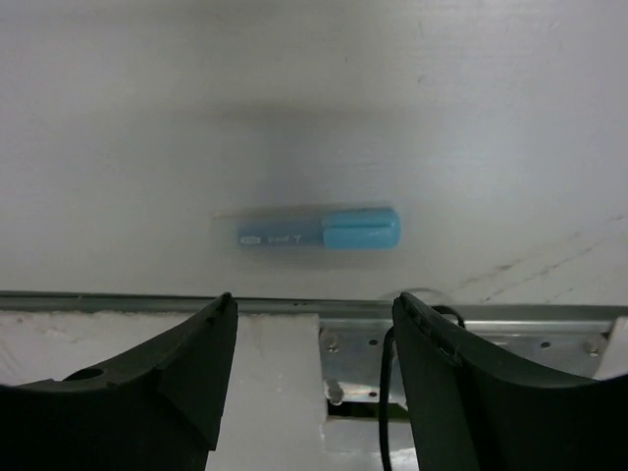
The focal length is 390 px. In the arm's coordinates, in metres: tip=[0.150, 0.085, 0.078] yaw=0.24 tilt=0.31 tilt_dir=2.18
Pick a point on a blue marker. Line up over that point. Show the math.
Blue marker: at (358, 230)
Where the gripper would land: (332, 193)
Error right in the picture ≈ 0.017 m
Error up in the picture ≈ -0.016 m
Picture right, in the arm's axes = (cos(yaw), sin(yaw)) = (cos(0.24), sin(0.24)) = (0.971, 0.238)
Picture up, in the arm's axes = (-sin(yaw), cos(yaw)) = (-0.238, 0.971)
Move = error right * picture right + error up * picture up = 0.017 * (0.971, 0.238) + (-0.016) * (-0.238, 0.971) = (0.020, -0.011) m
Target = tip + move = (0.150, 0.085) + (0.020, -0.011) = (0.170, 0.074) m
Length of the move = sqrt(0.020^2 + (-0.011)^2) = 0.023 m
Already lined up (within 0.02 m)? 0.023 >= 0.02, so no
